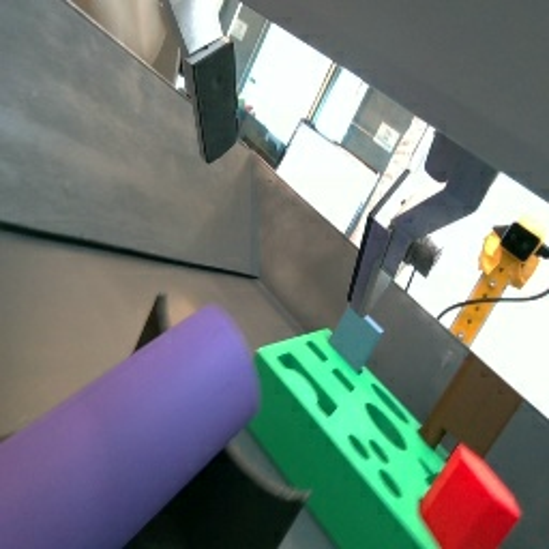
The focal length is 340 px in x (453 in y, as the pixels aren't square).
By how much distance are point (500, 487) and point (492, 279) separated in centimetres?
36.1

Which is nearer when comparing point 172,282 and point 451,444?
point 172,282

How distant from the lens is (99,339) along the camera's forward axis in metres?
0.264

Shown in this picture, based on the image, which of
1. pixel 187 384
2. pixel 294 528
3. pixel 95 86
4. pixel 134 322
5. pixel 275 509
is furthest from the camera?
pixel 95 86

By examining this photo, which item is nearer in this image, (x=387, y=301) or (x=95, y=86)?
(x=95, y=86)

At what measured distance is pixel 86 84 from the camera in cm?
37.3

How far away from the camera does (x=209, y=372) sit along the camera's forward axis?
0.463ft

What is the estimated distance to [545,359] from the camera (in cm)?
143.1

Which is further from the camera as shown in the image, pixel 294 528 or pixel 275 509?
pixel 294 528

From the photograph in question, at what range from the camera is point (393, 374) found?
1.754 ft

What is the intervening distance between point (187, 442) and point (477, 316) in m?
0.565

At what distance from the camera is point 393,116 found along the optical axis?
9.847ft

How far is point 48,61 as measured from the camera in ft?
1.105

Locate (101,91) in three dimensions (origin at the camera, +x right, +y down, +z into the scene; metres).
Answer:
(-0.195, -0.161, 0.389)

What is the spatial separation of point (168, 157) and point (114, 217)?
12.6 cm

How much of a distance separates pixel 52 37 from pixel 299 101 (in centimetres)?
343.7

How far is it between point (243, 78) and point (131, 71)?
12.302 feet

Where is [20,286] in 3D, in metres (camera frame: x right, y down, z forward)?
(-0.189, 0.007, 0.252)

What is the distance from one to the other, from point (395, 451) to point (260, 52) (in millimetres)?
4020

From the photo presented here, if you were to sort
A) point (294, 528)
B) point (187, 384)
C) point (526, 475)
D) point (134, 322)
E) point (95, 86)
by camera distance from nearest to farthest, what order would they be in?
point (187, 384) < point (294, 528) < point (134, 322) < point (95, 86) < point (526, 475)

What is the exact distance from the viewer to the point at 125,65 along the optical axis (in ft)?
1.407

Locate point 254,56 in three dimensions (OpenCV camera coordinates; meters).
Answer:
(-0.162, -1.870, 3.812)

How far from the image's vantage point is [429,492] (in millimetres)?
277
